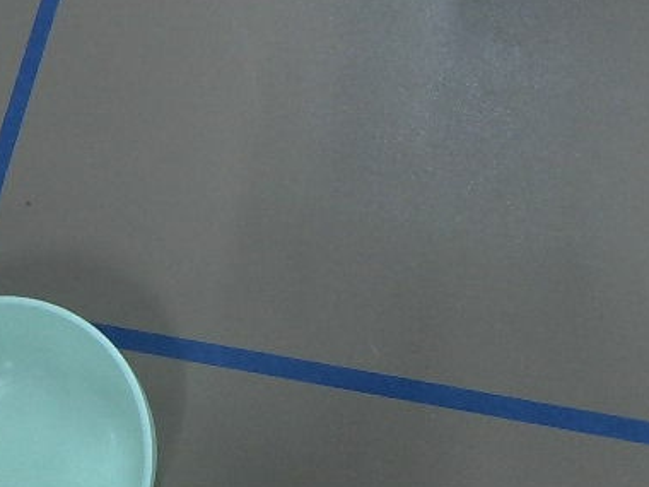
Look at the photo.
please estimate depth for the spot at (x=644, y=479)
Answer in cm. 35 centimeters
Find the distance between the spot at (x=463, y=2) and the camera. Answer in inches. 16 inches
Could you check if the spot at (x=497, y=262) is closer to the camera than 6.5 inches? No
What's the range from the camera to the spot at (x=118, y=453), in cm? 36 centimeters
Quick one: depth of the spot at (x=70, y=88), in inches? 16 inches
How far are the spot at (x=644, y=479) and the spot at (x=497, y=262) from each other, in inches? 5 inches
